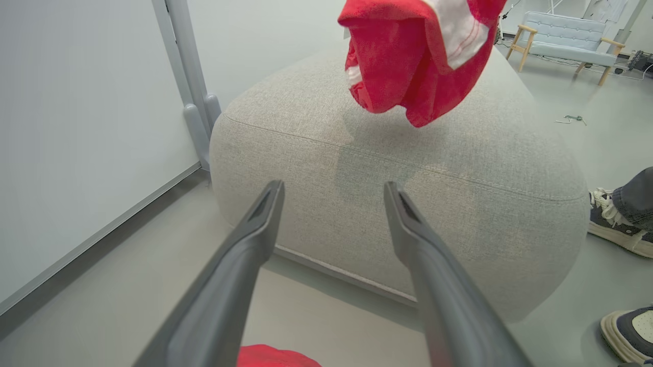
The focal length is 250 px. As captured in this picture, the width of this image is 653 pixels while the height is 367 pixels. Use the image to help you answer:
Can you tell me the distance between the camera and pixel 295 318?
45.3cm

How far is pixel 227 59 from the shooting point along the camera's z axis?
0.672m

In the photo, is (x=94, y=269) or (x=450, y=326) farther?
(x=94, y=269)

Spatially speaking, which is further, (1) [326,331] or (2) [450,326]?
(1) [326,331]

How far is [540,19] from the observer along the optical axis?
6.771 ft

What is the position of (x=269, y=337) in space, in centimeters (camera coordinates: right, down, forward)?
(-10.3, 28.6, 42.6)

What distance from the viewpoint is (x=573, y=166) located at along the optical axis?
0.294 meters

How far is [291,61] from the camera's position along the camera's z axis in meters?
0.956

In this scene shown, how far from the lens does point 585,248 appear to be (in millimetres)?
598

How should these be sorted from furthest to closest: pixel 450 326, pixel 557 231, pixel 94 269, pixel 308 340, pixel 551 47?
1. pixel 551 47
2. pixel 94 269
3. pixel 308 340
4. pixel 557 231
5. pixel 450 326

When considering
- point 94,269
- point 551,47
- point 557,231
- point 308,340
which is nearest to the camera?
point 557,231

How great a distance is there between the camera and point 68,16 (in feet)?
1.150

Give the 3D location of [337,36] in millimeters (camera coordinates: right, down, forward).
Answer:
(49, -708, 1270)

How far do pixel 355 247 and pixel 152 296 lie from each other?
0.416 meters

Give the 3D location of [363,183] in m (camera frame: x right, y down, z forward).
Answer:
(0.045, 0.011, 0.308)

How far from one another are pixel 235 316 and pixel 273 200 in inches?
1.62

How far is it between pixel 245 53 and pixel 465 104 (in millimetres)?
625

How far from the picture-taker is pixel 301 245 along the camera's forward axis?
407 mm

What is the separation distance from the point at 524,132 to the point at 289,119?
1.038 feet

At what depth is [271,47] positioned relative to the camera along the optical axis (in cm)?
82.0

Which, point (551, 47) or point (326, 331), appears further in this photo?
point (551, 47)

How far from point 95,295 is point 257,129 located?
47.4cm

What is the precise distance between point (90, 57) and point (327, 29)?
97.3cm
